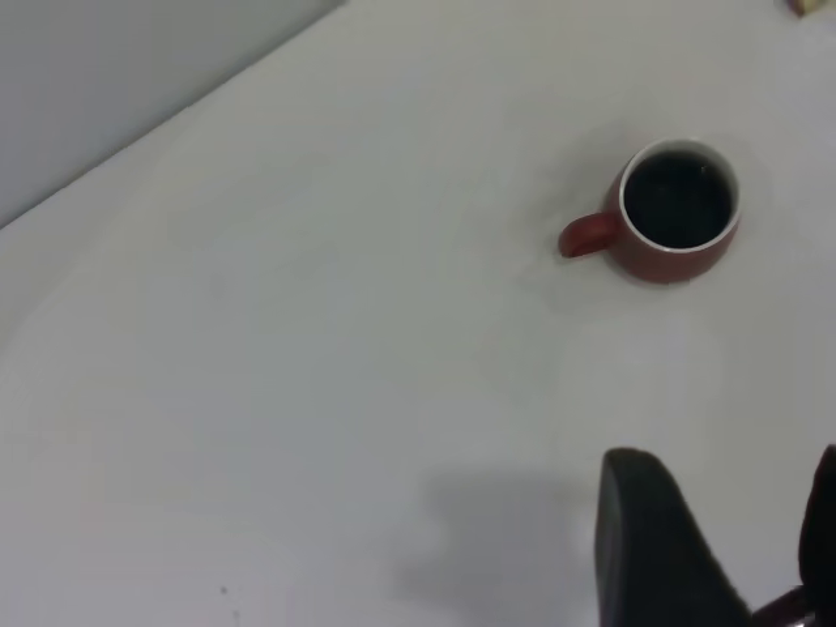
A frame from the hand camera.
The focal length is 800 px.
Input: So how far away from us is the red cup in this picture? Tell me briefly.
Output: 0.560 m from the camera.
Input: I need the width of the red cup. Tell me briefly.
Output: It measures about 0.104 m.
